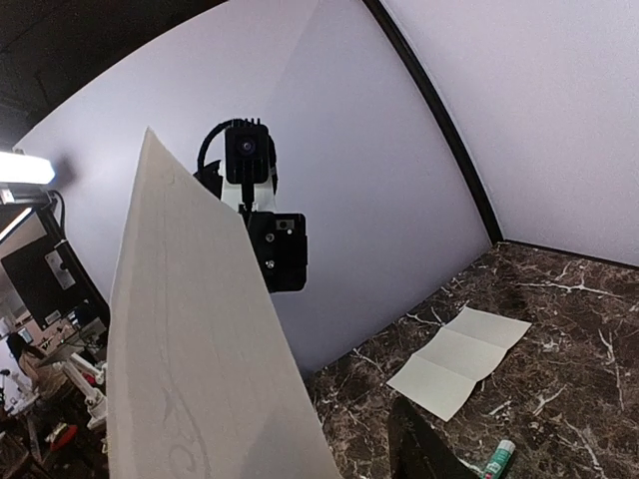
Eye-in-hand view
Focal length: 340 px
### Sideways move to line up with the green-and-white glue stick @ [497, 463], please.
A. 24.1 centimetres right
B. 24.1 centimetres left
A

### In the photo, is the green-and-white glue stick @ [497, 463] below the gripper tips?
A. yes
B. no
A

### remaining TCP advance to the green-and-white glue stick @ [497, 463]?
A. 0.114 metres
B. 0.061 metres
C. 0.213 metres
A

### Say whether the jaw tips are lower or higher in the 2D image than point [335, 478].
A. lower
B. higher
B

